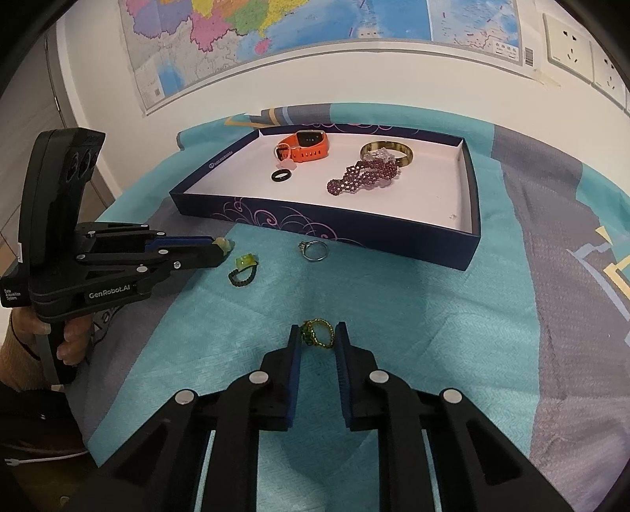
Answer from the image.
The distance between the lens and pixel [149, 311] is 6 in.
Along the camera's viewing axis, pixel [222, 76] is 14 in out.
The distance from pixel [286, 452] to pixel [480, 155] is 15 in.
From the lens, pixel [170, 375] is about 5 in away.
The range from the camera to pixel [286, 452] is 4 in.
